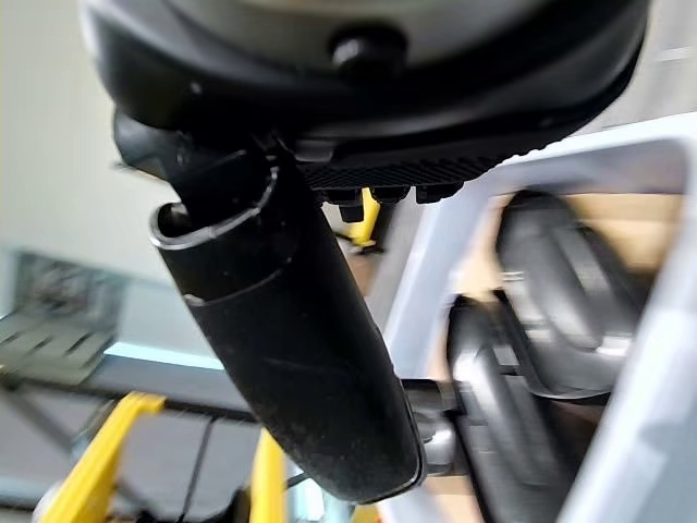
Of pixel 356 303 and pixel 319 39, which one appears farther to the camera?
pixel 356 303

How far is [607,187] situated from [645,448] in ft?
0.871

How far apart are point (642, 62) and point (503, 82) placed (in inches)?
42.76

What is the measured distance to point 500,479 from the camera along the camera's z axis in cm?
35.6

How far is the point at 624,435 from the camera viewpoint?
0.215 metres

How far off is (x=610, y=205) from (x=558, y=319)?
144mm

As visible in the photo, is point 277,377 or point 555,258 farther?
point 555,258

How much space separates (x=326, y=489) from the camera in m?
0.091

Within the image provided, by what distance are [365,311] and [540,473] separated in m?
0.357

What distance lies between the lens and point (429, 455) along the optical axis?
0.449 metres

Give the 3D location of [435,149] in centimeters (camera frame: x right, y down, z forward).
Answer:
(1.7, -2.4, 6.4)

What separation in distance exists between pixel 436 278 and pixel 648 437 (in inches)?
15.12

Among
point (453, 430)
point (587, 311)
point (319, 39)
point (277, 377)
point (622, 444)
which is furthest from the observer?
point (453, 430)

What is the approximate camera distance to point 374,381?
0.079 meters

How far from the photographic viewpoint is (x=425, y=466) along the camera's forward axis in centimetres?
10.1

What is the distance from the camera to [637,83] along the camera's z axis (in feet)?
2.504

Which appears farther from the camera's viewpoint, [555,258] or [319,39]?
[555,258]

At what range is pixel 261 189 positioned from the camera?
2.37 inches

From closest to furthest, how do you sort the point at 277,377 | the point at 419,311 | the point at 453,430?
1. the point at 277,377
2. the point at 453,430
3. the point at 419,311

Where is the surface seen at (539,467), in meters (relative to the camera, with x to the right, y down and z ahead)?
(0.189, 0.194, 0.322)

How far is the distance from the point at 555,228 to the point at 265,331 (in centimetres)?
41.0

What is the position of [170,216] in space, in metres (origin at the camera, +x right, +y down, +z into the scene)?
(-0.034, -0.011, 0.062)

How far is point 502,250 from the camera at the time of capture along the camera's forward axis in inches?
17.20
